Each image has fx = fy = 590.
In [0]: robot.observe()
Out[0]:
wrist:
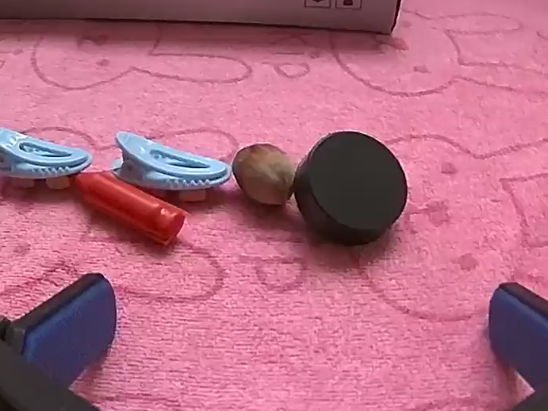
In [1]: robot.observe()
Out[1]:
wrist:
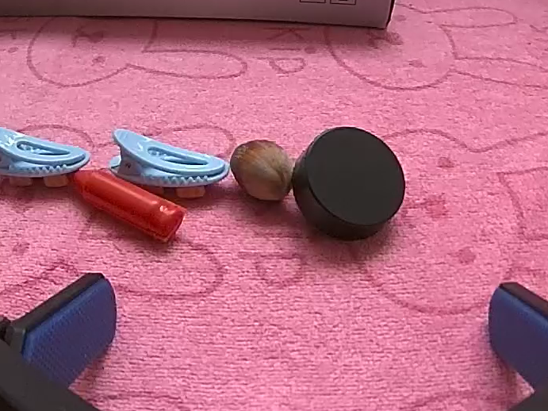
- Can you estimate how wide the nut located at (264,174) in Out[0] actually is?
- About 20 millimetres
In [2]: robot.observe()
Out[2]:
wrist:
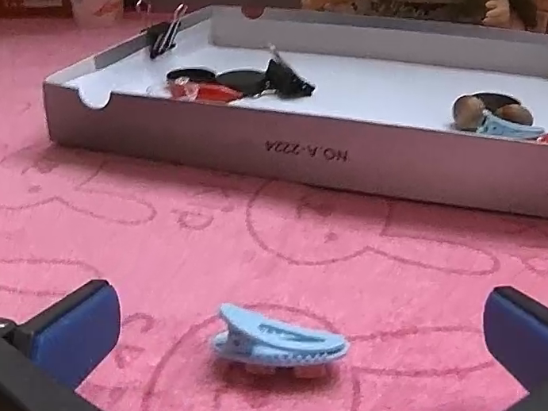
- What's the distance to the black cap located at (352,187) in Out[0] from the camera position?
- About 175 millimetres
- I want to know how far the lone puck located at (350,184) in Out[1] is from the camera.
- About 175 millimetres
